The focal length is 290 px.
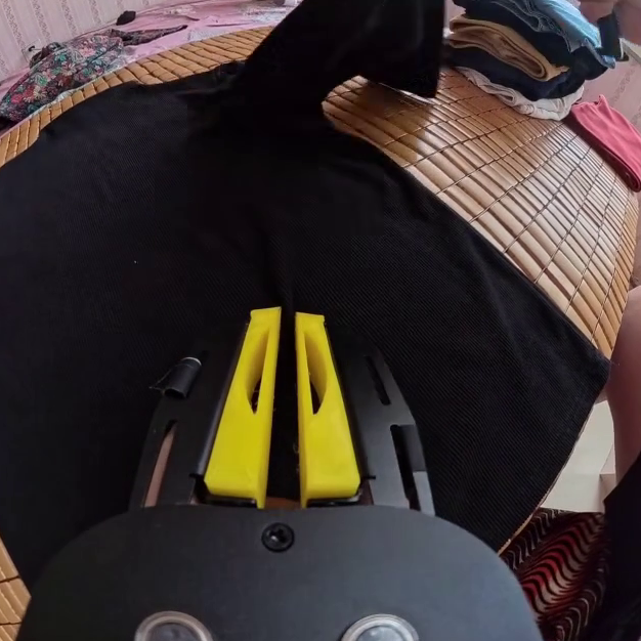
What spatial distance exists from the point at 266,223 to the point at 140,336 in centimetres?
12.5

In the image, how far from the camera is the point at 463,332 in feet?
0.638

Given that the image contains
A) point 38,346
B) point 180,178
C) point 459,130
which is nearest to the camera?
point 38,346

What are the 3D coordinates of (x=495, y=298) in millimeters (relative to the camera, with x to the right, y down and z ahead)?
(139, -16, 207)

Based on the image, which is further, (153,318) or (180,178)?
(180,178)

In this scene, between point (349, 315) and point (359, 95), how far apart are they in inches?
13.22

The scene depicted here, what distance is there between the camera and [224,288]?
18.9 cm

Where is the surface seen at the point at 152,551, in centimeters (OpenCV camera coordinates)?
(-3.1, 4.6, 3.9)

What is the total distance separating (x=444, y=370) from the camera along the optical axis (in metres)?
0.182

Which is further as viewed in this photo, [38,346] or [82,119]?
[82,119]

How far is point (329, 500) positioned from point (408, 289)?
16.6cm

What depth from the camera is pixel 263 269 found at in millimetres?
197

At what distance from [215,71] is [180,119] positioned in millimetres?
122

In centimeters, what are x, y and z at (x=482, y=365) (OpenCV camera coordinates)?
(11.5, 3.2, 18.6)

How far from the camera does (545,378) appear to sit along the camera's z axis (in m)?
0.186

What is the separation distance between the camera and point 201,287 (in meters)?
0.188

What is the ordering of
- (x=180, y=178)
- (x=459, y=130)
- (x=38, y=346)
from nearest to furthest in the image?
1. (x=38, y=346)
2. (x=180, y=178)
3. (x=459, y=130)

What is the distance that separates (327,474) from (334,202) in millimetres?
213

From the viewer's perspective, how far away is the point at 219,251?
0.657 ft

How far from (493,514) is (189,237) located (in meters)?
0.296

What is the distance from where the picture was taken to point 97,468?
133 millimetres

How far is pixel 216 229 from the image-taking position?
208 millimetres
